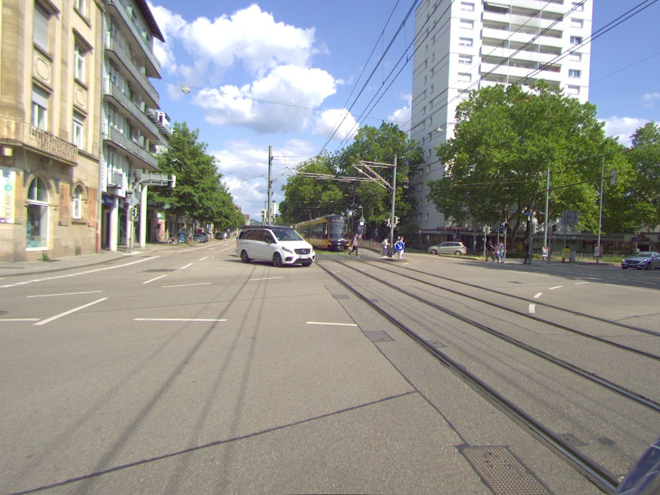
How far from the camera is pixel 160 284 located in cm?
1215

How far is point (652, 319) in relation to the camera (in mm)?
8265

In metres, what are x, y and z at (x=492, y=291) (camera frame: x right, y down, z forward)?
(4.73, 1.25, 11.87)

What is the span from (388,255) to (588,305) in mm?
23036

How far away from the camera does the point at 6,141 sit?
1600cm

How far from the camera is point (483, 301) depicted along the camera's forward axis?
986cm

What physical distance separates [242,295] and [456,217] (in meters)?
53.2

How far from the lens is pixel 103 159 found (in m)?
26.7

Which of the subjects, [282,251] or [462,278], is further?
[282,251]

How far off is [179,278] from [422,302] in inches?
337

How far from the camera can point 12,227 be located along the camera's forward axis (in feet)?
55.6

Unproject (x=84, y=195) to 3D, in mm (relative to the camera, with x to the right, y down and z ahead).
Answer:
(-14007, -2868, 23520)

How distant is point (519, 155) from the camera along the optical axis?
45.3 m

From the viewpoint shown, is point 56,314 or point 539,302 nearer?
point 56,314

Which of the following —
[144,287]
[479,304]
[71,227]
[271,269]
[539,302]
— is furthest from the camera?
[71,227]

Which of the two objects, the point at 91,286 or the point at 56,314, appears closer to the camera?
the point at 56,314

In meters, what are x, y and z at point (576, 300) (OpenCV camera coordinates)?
(6.54, 1.36, 10.79)

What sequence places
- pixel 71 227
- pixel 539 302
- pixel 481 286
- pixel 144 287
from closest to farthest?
pixel 539 302
pixel 144 287
pixel 481 286
pixel 71 227

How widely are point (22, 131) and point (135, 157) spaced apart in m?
15.1

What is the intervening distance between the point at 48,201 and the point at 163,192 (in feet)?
94.6

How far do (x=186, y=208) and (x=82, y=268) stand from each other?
29235 millimetres

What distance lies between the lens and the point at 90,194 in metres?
24.3

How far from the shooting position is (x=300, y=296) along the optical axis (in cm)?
999
